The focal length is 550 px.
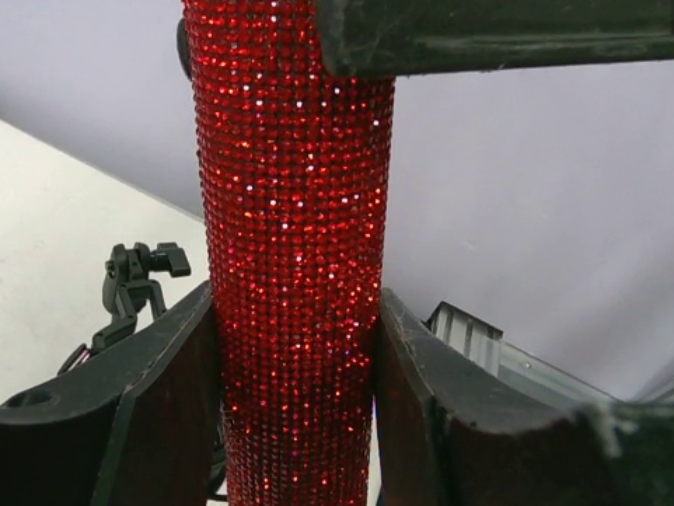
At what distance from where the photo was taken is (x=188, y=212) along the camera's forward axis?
2.328 feet

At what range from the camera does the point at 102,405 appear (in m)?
0.068

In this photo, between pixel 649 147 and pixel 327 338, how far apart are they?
0.551 meters

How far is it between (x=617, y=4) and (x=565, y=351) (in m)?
0.730

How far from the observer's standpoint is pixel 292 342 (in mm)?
113

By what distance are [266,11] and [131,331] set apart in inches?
7.06

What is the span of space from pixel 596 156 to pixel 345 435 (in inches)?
20.98

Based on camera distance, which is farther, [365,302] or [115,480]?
[365,302]

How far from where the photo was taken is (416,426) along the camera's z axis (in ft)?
0.242

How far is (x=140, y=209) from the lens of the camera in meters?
0.680

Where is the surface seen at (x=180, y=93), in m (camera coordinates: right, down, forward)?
(-0.186, -0.189, 0.639)

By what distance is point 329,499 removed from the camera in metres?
0.133

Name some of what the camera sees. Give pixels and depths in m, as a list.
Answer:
- glittery red microphone (292,171): 0.098 m

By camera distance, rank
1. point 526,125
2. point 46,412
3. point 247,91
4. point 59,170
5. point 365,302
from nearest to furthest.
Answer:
point 46,412, point 247,91, point 365,302, point 526,125, point 59,170

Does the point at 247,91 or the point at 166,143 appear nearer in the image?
the point at 247,91

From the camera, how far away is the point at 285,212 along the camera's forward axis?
0.102 m

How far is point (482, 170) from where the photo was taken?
1.995ft

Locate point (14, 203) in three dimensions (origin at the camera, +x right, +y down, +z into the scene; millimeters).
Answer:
(-374, -57, 619)
